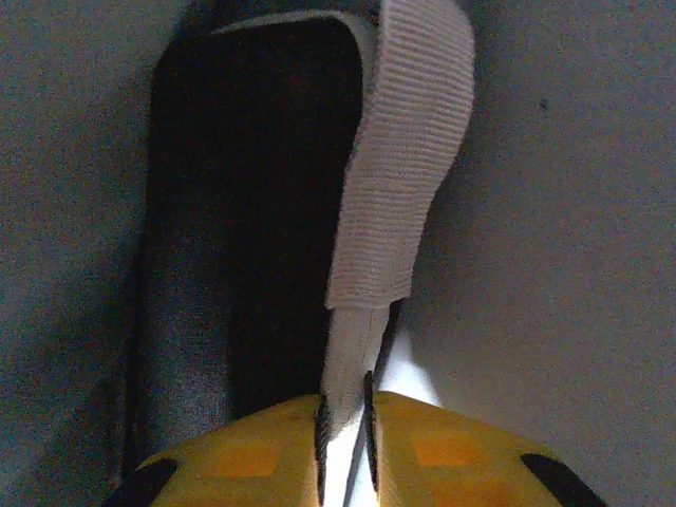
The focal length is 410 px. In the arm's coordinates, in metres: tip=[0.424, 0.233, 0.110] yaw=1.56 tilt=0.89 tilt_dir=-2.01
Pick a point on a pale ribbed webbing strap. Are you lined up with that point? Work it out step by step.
Pale ribbed webbing strap: pixel (400, 169)
Going straight down, the gripper lands at: (346, 410)
Offset right in the image ≈ 0.010 m
Offset up in the image ≈ 0.053 m
Image right, in the arm's axes = (cos(yaw), sin(yaw)) = (cos(1.56), sin(1.56)) = (0.011, 1.000)
Image up, in the arm's axes = (-sin(yaw), cos(yaw)) = (-1.000, 0.011)
Move = offset right × image right + offset up × image up = 0.010 × (0.011, 1.000) + 0.053 × (-1.000, 0.011) = (-0.053, 0.011) m
New position = tip + move = (0.424, 0.233) + (-0.053, 0.011) = (0.371, 0.244) m
Distance to move = √((-0.053)² + 0.011²) = 0.054 m
Lined up (within 0.02 m)? 0.054 ≥ 0.02, so no
